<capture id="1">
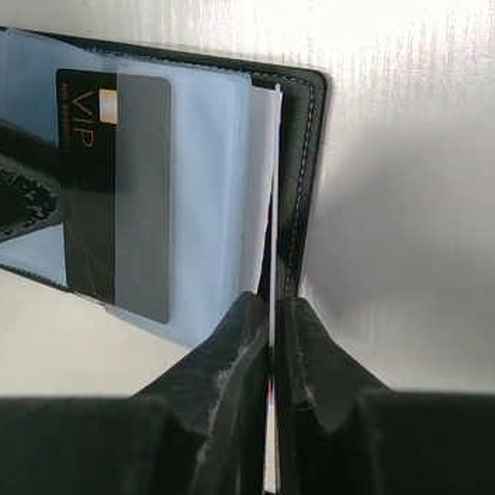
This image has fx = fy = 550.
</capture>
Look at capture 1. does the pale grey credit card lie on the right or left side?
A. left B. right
A
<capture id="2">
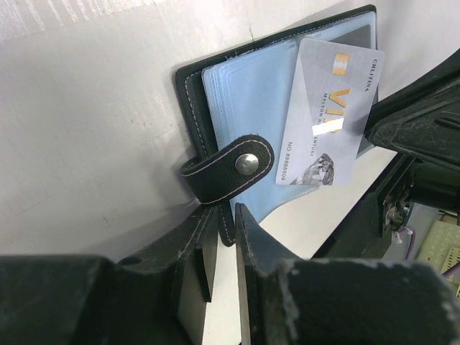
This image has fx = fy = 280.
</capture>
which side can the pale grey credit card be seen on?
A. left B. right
B
